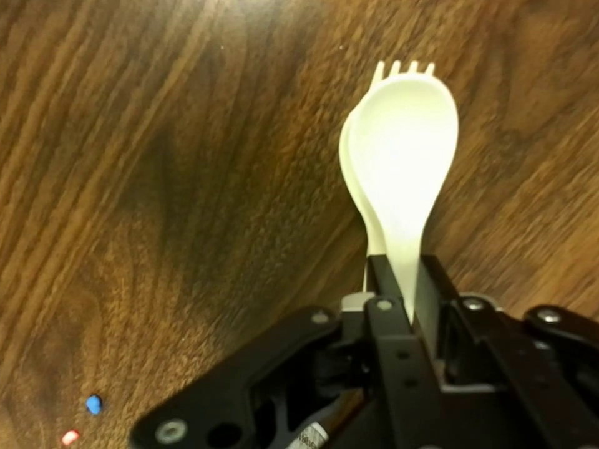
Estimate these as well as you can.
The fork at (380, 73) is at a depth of 0.169 m.
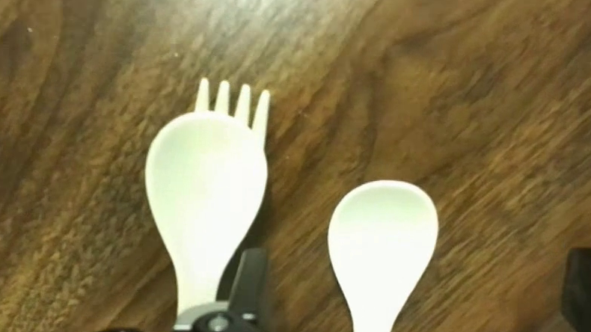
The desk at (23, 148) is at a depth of 0.185 m.
